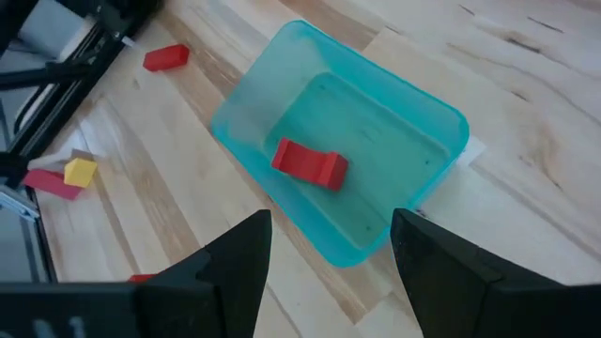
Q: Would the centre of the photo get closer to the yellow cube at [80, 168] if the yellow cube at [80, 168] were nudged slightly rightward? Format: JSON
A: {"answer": "yes"}
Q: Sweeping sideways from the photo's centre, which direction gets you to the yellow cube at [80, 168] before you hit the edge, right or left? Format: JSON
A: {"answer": "left"}
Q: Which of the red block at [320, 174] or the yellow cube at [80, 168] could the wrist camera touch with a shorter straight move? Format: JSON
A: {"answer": "the red block"}
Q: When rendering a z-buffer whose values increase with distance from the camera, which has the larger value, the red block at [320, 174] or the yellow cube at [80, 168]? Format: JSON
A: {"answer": "the yellow cube"}
